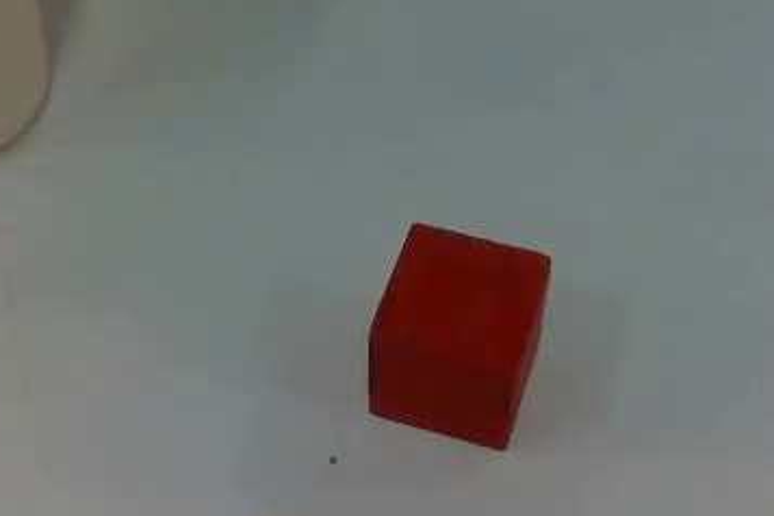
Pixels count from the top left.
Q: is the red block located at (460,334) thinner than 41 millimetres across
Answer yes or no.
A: no
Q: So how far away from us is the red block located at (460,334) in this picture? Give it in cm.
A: approximately 41.0 centimetres
